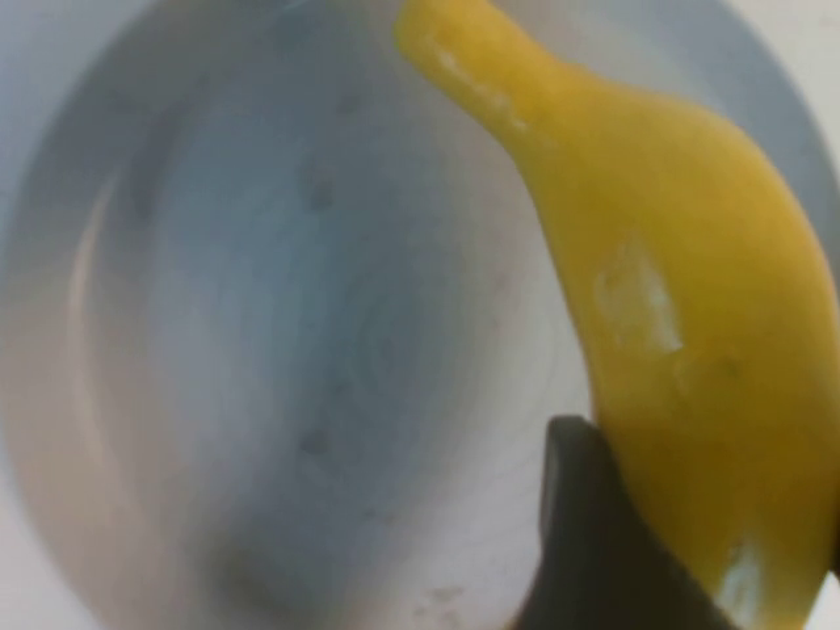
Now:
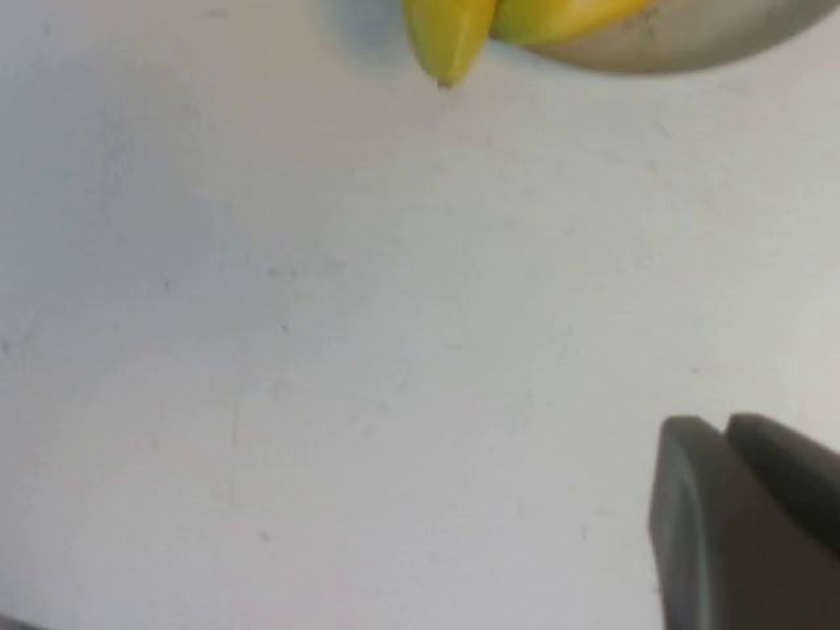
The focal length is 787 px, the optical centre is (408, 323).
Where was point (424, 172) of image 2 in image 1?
out of view
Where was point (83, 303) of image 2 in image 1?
out of view
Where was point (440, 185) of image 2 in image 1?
out of view
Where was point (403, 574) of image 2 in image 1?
out of view
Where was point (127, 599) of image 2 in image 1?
out of view
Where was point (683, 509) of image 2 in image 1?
on the gripper
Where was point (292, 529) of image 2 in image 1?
out of view
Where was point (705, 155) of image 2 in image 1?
out of view
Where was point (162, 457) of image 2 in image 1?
out of view
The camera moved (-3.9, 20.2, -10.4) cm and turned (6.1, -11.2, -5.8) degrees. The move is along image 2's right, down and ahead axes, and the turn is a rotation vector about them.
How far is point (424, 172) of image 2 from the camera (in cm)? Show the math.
Match in image 1: out of view, so can't triangulate
Depth by eye ≈ 32.9 cm
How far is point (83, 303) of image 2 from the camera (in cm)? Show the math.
Match in image 1: out of view, so can't triangulate
Depth by eye ≈ 34.0 cm
